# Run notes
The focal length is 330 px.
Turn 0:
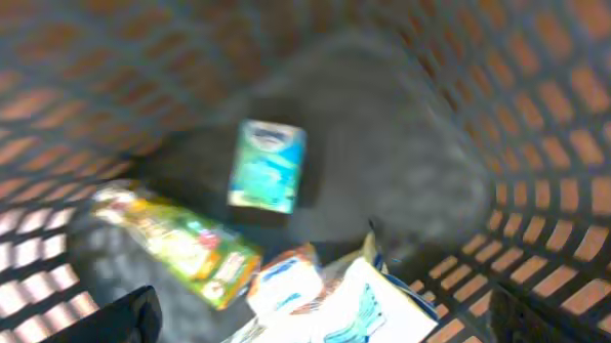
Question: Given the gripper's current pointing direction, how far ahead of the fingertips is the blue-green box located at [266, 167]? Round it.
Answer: 22 cm

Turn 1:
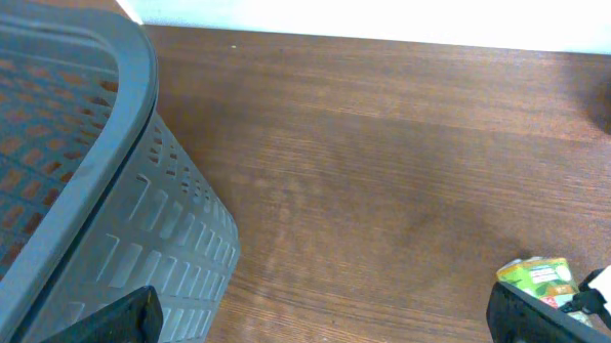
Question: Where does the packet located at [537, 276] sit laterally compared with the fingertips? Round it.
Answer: 20 cm to the right

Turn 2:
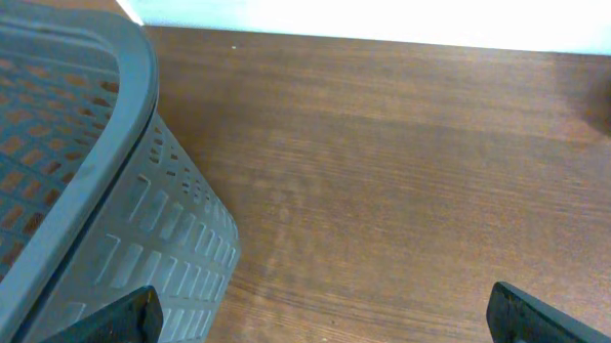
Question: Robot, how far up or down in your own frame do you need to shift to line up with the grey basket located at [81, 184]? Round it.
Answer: 1 cm up

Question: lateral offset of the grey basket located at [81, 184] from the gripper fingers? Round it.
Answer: 10 cm to the left

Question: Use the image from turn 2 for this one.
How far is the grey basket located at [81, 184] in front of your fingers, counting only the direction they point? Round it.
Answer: 6 cm

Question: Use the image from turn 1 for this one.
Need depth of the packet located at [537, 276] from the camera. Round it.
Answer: 32 cm

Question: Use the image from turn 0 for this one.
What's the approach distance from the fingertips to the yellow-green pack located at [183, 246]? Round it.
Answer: 16 cm

